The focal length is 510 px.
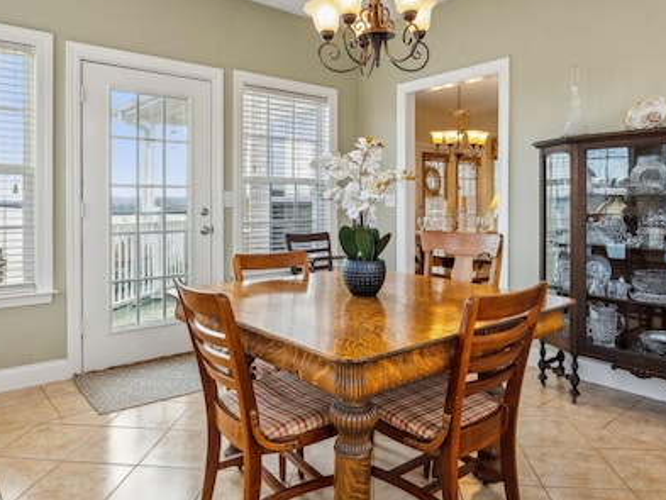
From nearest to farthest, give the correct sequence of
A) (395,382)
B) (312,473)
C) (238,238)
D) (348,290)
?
1. (395,382)
2. (312,473)
3. (348,290)
4. (238,238)

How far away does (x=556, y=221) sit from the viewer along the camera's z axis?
316 centimetres

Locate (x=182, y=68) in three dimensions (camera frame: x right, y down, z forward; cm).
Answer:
(-111, -134, 364)

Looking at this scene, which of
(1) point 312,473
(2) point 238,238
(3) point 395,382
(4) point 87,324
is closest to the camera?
(3) point 395,382

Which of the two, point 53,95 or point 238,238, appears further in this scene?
point 238,238

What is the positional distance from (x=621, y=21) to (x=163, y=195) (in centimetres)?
322

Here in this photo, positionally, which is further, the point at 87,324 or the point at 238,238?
the point at 238,238

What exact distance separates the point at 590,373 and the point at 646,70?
1915mm

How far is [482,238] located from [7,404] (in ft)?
9.09

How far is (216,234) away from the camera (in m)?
3.91

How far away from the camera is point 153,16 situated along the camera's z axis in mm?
3505

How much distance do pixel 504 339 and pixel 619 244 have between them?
1847mm

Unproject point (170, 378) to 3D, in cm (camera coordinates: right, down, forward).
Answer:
(-105, 82, 335)

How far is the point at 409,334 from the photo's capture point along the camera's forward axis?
151 centimetres

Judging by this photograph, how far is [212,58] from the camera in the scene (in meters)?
3.80

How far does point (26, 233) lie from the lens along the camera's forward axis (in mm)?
3162

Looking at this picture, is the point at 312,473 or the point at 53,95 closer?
the point at 312,473

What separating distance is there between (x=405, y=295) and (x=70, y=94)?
256 centimetres

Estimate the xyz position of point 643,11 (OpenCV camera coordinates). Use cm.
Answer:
(185, -143, 292)

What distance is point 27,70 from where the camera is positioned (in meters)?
3.07

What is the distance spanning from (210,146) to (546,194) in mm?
2416

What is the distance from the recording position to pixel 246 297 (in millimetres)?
2077

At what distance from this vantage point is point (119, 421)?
2737 millimetres
